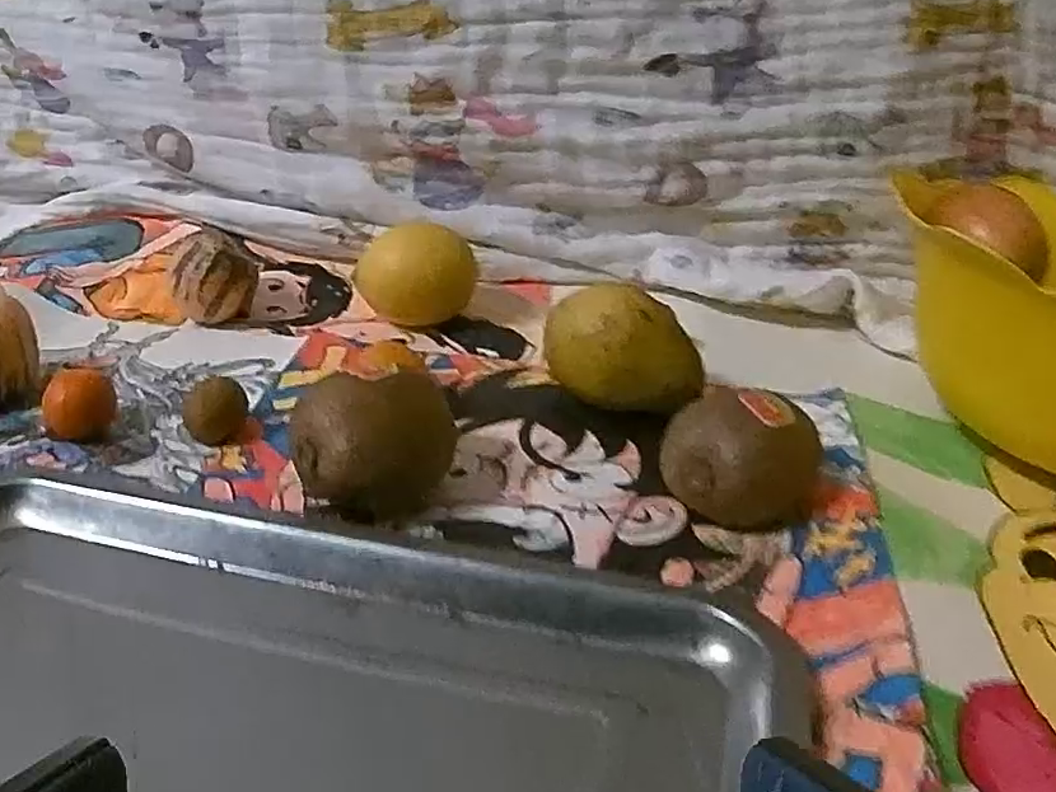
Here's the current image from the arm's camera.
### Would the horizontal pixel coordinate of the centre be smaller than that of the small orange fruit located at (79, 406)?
no

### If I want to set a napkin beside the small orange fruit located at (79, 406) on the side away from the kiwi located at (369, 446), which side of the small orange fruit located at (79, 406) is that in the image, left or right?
left

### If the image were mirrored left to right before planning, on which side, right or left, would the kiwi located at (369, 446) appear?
right

